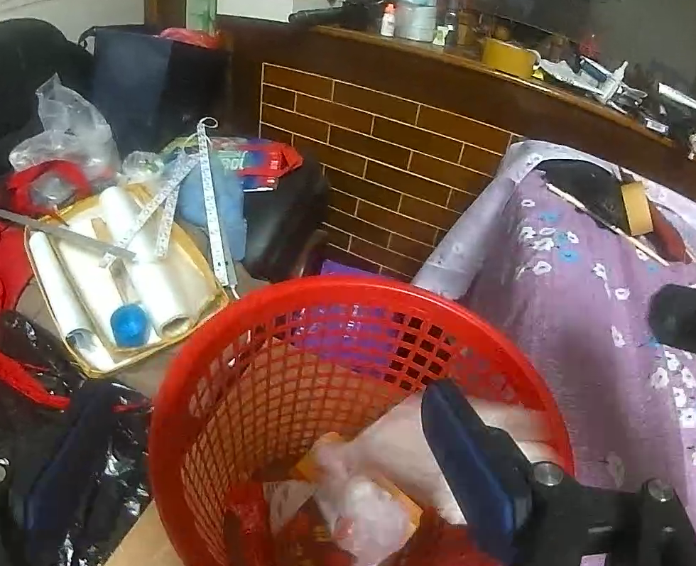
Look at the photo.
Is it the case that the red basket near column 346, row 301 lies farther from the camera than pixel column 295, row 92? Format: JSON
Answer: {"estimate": false}
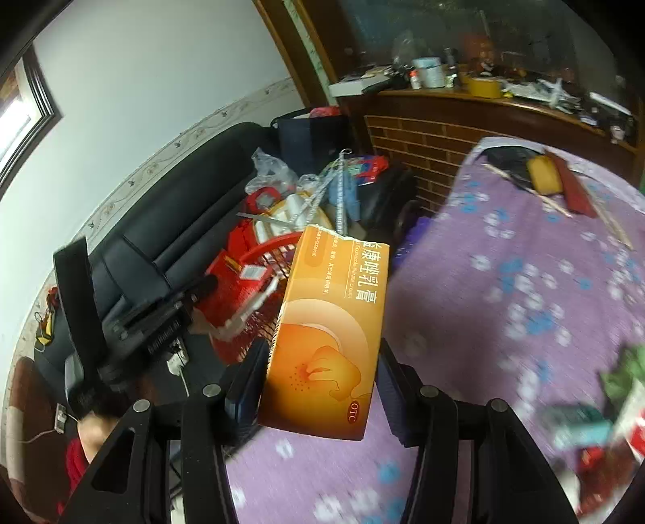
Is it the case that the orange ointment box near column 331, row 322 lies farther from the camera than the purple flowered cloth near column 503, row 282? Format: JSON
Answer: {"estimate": false}
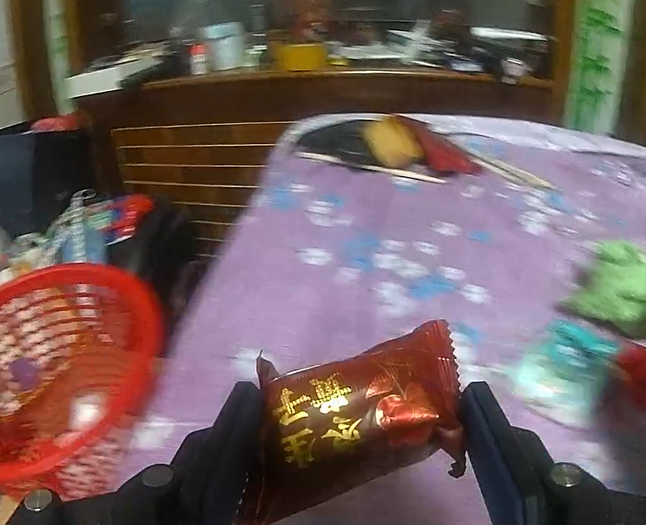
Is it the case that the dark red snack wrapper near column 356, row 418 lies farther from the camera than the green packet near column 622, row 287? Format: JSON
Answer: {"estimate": false}
